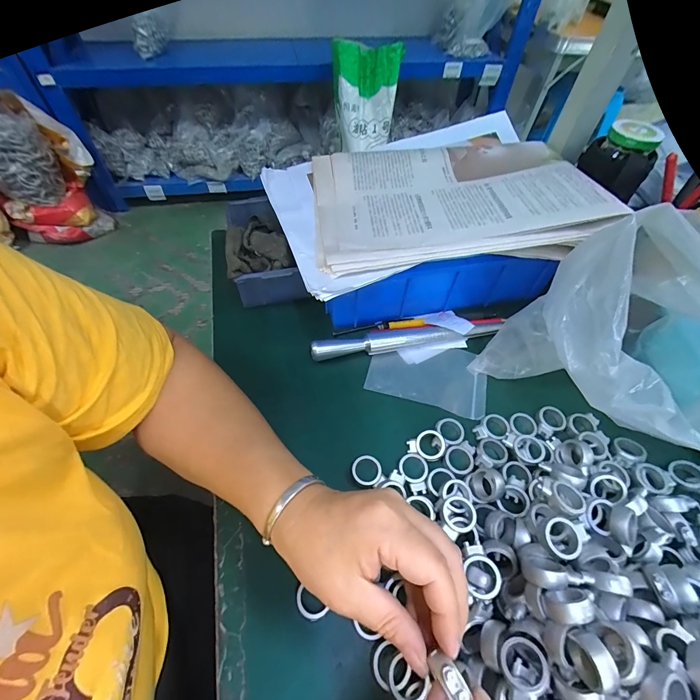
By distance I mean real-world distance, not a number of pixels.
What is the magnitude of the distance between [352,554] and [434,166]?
0.396 metres

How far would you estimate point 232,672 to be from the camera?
0.225 meters

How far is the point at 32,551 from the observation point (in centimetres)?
15.2

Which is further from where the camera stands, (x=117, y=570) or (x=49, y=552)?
(x=117, y=570)

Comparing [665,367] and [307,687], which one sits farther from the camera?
[665,367]

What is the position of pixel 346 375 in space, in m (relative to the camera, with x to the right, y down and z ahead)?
(-0.004, 0.027, 0.365)

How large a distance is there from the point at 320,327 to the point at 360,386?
87mm

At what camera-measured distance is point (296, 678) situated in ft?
0.743

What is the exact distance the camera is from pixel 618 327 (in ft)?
0.746

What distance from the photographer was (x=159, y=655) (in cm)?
28.6

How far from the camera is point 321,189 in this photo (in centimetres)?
38.7

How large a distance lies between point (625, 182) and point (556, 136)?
0.096 meters

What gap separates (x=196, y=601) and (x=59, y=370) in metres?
0.324

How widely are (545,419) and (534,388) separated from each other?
0.161 ft

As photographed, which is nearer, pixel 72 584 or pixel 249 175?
pixel 72 584

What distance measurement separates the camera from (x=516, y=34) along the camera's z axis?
1.265 meters

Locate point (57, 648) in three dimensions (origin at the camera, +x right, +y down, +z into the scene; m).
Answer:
(-0.142, 0.144, 0.165)

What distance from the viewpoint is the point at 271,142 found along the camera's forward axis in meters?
2.033

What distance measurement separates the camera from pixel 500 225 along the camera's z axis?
0.318m

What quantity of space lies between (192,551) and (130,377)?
0.891 feet

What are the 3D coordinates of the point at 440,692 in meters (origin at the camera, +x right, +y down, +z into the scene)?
(0.044, 0.167, 0.166)

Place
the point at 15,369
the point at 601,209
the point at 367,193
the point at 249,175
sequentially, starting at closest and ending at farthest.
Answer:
the point at 15,369 < the point at 601,209 < the point at 367,193 < the point at 249,175

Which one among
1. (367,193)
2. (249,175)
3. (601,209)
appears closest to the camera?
(601,209)
